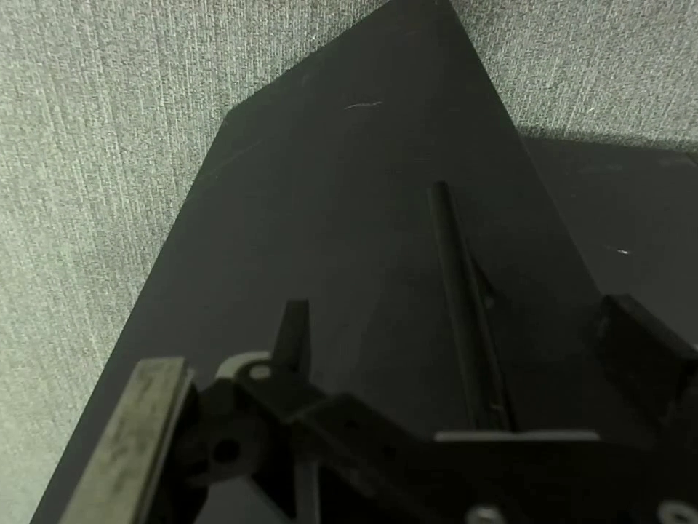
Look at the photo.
Checking: how far is the spot at <534, 46> from my camera right now (cm)? No need to be exact. 71
At what distance from the camera does the spot at <669, 505> appear (cm)? No need to be exact. 7
How much distance separates the camera from the spot at <512, 30> (cm)? No need to be exact. 70
Give the 3D distance separating the spot at <534, 46> and the spot at <512, 30>. (Unit: cm) No need to be exact. 4
